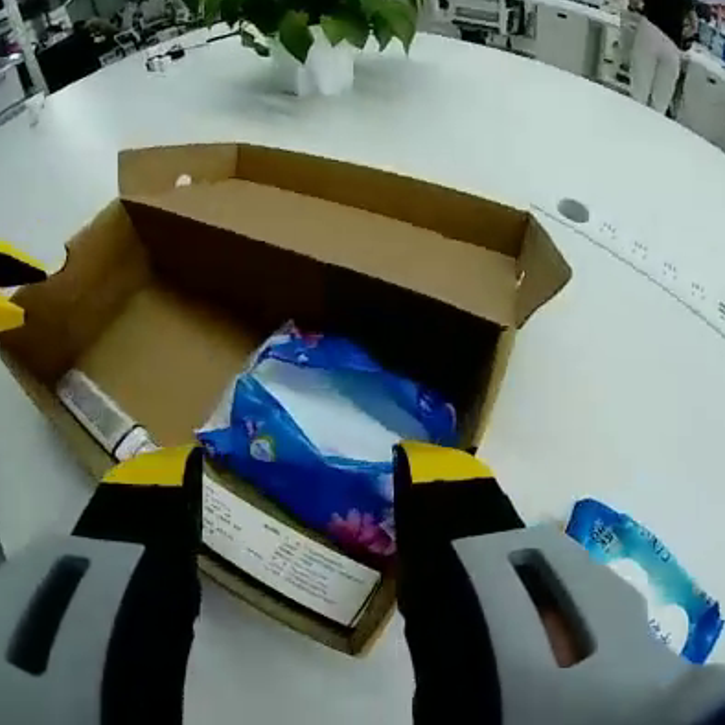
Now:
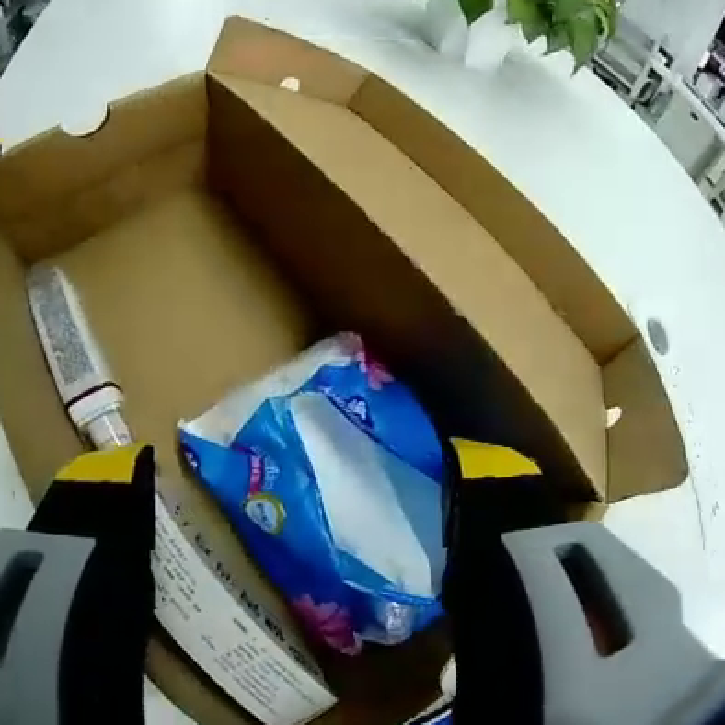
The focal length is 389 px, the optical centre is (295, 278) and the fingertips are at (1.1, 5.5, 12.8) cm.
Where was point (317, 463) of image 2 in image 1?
[285, 403]
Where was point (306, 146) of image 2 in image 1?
[211, 219]
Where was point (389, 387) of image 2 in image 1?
[322, 342]
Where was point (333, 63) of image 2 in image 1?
[208, 151]
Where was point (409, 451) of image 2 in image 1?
[348, 367]
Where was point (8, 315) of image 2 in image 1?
[58, 410]
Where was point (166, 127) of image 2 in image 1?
[111, 245]
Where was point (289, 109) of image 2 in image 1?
[190, 198]
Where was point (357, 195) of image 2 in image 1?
[267, 237]
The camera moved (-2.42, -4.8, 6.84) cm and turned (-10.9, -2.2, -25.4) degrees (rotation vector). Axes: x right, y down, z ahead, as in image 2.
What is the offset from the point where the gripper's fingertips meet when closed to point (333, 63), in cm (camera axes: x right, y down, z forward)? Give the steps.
In image 1: (208, 151)
Lens distortion: too large to triangulate
Estimated depth ≈ 26.5 cm
Right of the camera ≈ 2.9 cm
Down from the camera ≈ -16.5 cm
Offset = (right, down, depth) − fingertips = (2.9, -16.5, 26.5) − (1.1, 5.5, 12.8) = (1.8, -22.0, 13.7) cm
Is that point where the fingertips would close? no
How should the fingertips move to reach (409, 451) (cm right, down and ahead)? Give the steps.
In image 1: (348, 367)
Lens distortion: too large to triangulate
Estimated depth ≈ 13.5 cm
Right of the camera ≈ 4.4 cm
Down from the camera ≈ 6.7 cm
Offset = (right, down, depth) − fingertips = (4.4, 6.7, 13.5) − (1.1, 5.5, 12.8) = (3.3, 1.2, 0.7) cm
Is that point where the fingertips would close? maybe
